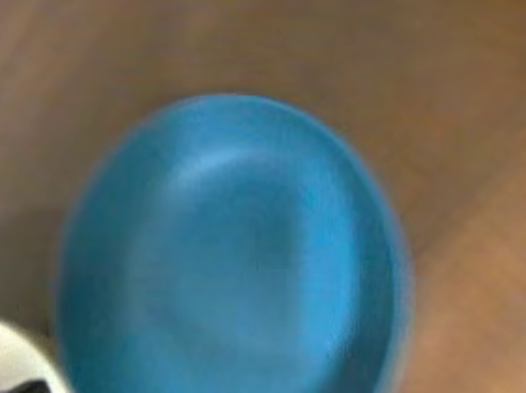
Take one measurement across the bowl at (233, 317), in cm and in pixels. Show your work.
True size: about 19.6 cm
Edge pixels: (59, 285), (408, 312)
Size in pixels = sqrt((408 - 59)^2 + (312 - 285)^2) = 350 px
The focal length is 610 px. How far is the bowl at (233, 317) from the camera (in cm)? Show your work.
Distance = focal length * true size / size in pixels = 610 * 19.6 / 350 = 34.2 cm
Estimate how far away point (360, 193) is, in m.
0.322
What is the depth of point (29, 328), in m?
0.405
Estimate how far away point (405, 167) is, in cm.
32.6
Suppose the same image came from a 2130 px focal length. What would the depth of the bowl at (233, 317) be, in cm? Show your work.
Distance = focal length * true size / size in pixels = 2130 * 19.6 / 350 = 119.3 cm
